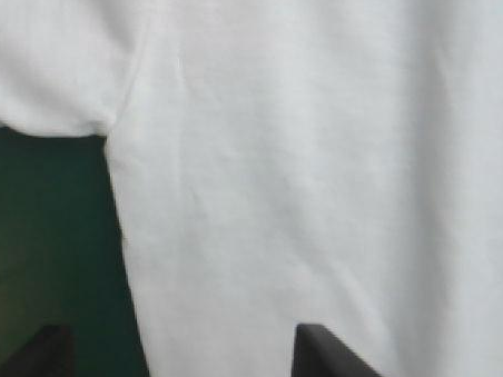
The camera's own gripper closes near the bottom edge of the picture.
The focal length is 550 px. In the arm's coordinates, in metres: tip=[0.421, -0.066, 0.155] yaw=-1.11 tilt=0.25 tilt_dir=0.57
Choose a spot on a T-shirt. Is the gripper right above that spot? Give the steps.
T-shirt: at (323, 148)
Spot straight below the gripper: (191, 284)
Offset right in the image ≈ 0.045 m
Offset up in the image ≈ 0.046 m
Image right, in the arm's axes = (cos(yaw), sin(yaw)) = (cos(-1.11), sin(-1.11)) = (0.445, -0.896)
Image up, in the arm's axes = (-sin(yaw), cos(yaw)) = (0.896, 0.445)
Move = offset right × image right + offset up × image up = 0.045 × (0.445, -0.896) + 0.046 × (0.896, 0.445) = (0.061, -0.020) m
Goal = tip + move = (0.421, -0.066) + (0.061, -0.020) = (0.482, -0.086) m
Length of the move = √(0.061² + (-0.020)²) = 0.064 m
Lined up (within 0.02 m)? 0.064 ≥ 0.02, so no
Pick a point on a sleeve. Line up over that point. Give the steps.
Sleeve: at (36, 57)
Spot straight below the gripper: (191, 284)
Offset right in the image ≈ -0.049 m
Offset up in the image ≈ 0.078 m
Image right, in the arm's axes = (cos(yaw), sin(yaw)) = (cos(-1.11), sin(-1.11)) = (0.445, -0.896)
Image up, in the arm's axes = (-sin(yaw), cos(yaw)) = (0.896, 0.445)
Move = offset right × image right + offset up × image up = -0.049 × (0.445, -0.896) + 0.078 × (0.896, 0.445) = (0.048, 0.079) m
Goal = tip + move = (0.421, -0.066) + (0.048, 0.079) = (0.469, 0.013) m
Length of the move = √(0.048² + 0.079²) = 0.092 m
Already lined up (within 0.02 m)? 0.092 ≥ 0.02, so no
